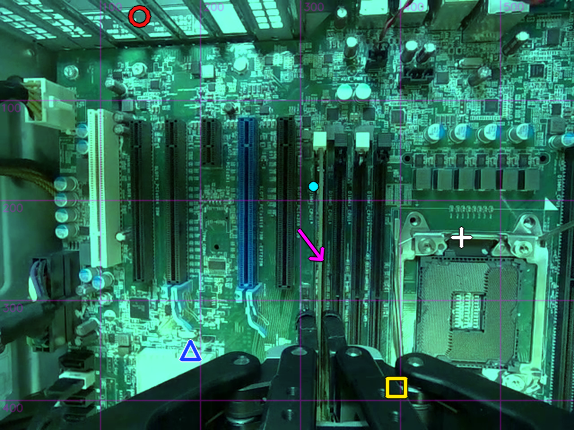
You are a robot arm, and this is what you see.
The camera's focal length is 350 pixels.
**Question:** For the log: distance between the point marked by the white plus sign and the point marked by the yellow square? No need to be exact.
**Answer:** 0.12 m

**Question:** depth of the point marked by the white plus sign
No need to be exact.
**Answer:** 0.18 m

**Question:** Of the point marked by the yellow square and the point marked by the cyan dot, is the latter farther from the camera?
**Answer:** yes

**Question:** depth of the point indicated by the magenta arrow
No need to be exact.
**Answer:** 0.19 m

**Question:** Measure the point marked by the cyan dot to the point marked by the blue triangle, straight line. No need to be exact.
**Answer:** 0.12 m

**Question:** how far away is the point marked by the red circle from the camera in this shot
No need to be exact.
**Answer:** 0.17 m

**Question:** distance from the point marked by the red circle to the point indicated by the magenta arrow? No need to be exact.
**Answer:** 0.15 m

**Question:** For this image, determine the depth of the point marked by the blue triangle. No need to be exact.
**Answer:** 0.20 m

